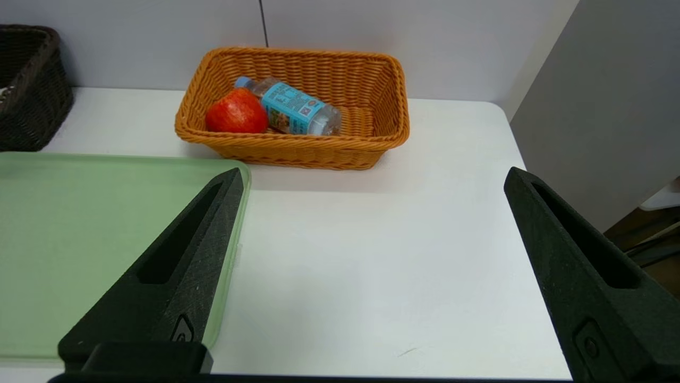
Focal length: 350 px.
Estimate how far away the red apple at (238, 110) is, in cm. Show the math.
Actual span ≈ 7.2 cm
Opposite edges: (207, 110), (265, 110)
Span in pixels = 265 - 207 = 58 px
Depth = focal length × actual span / span in pixels = 350 × 7.2 / 58 = 43.4 cm
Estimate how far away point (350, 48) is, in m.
0.528
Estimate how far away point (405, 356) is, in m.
0.356
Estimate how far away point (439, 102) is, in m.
0.601
